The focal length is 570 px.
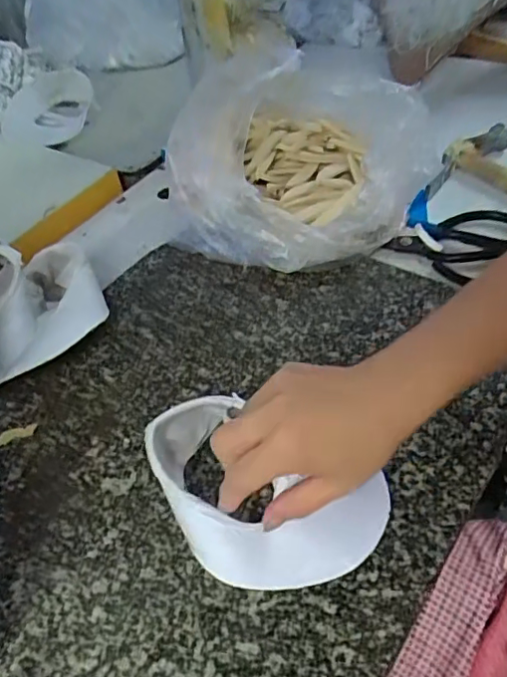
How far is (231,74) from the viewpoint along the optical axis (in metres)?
0.508

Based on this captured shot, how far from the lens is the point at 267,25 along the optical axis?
0.634 meters

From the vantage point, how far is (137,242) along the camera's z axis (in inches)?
25.07

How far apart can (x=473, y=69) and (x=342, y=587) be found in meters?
0.714

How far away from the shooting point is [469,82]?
0.774 meters

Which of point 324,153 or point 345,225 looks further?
point 324,153

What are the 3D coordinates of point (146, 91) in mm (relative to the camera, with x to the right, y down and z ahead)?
(-163, -377, 868)

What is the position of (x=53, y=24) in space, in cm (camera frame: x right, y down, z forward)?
(-34.1, -53.4, 96.8)

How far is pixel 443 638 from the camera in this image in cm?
43.4

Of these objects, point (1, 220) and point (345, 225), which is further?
point (1, 220)

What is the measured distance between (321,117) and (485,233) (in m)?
0.198

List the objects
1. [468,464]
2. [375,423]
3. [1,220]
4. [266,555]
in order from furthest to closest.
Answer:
[1,220] → [468,464] → [266,555] → [375,423]

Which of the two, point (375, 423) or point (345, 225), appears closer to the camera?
point (375, 423)

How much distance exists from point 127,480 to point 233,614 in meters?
0.123

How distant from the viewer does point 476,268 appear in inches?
21.31

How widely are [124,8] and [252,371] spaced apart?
0.697 metres

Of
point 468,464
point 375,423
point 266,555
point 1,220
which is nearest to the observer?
point 375,423

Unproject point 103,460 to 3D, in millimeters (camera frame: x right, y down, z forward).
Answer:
(-113, 92, 425)

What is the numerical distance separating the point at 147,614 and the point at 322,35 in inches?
33.05

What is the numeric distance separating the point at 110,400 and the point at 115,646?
0.612 feet

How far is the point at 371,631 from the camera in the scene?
0.328 meters

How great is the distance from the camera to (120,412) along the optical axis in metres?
0.454

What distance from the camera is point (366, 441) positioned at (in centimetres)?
29.9
